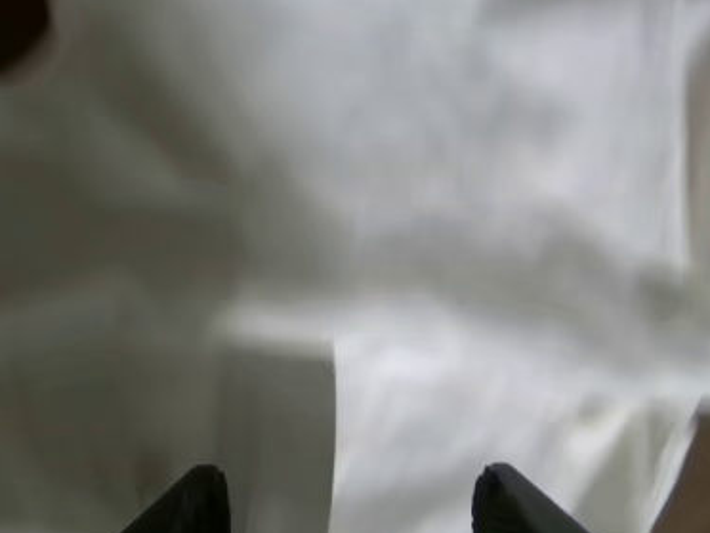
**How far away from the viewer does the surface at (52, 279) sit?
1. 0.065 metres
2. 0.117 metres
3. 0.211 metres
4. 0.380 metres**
2. 0.117 metres

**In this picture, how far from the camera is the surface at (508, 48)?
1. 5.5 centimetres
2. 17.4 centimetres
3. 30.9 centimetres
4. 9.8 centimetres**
2. 17.4 centimetres

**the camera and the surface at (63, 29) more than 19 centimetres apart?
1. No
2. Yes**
1. No

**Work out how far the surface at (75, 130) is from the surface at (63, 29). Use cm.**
2.0 centimetres

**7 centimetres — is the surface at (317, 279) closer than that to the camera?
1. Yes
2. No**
2. No

